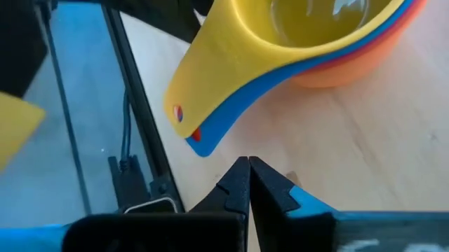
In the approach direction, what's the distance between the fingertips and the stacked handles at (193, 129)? 1.9 centimetres
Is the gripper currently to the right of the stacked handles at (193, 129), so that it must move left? Yes
